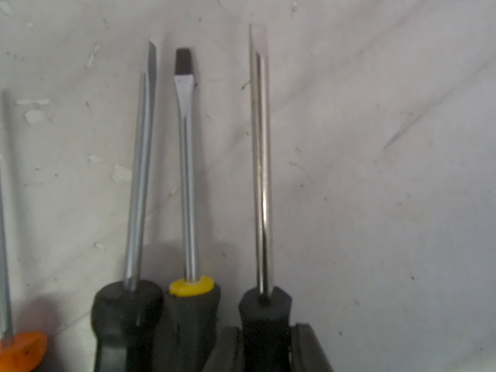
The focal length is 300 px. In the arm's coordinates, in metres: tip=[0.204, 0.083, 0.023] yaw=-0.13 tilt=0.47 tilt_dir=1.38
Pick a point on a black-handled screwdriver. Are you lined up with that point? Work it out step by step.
Black-handled screwdriver: at (262, 187)
Spot straight below the gripper: (265, 324)
Gap right in the picture ≈ -0.002 m
Gap up in the picture ≈ 0.046 m
Picture right, in the arm's axes = (cos(yaw), sin(yaw)) = (cos(-0.13), sin(-0.13)) = (0.992, -0.130)
Picture up, in the arm's axes = (-sin(yaw), cos(yaw)) = (0.130, 0.992)
Move = gap right × picture right + gap up × picture up = -0.002 × (0.992, -0.130) + 0.046 × (0.130, 0.992) = (0.004, 0.046) m
Target = tip + move = (0.204, 0.083) + (0.004, 0.046) = (0.208, 0.129) m
Length of the move = √(0.004² + 0.046²) = 0.046 m
Lined up (within 0.02 m)? 0.046 ≥ 0.02, so no
